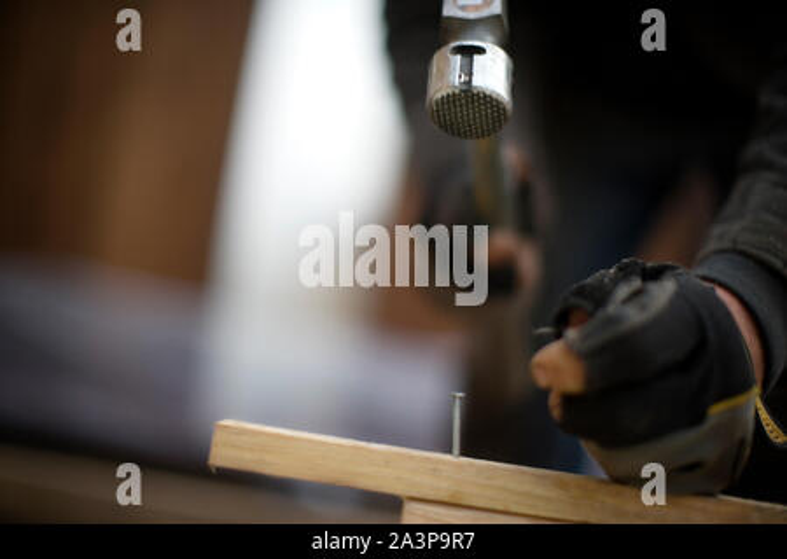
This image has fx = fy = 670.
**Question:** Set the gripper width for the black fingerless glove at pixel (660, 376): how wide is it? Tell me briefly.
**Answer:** About 0.100m, judging by the image.

